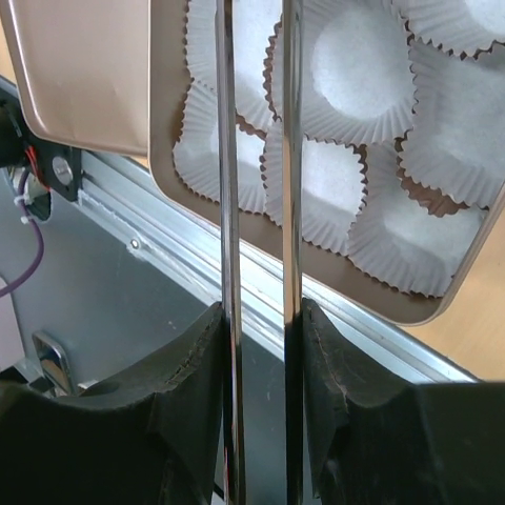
Query: Does the direction the gripper faces take it within 34 mm of the open tin near (159, 104)?
A) No B) Yes
Result: A)
Query: Please report the left/right offset of the white paper cups near (362, 63) from the gripper.
A) right: 43 mm B) left: 43 mm
Result: A)
Query: How much reach is still needed along the approach axis to get level with the open tin near (159, 104)?
A) 140 mm B) 66 mm C) 633 mm D) 298 mm
Result: A)
Query: How far in the gripper's pointing direction does the white paper cups near (362, 63) lie beyond the fingertips?
A) 53 mm B) 103 mm
Result: B)
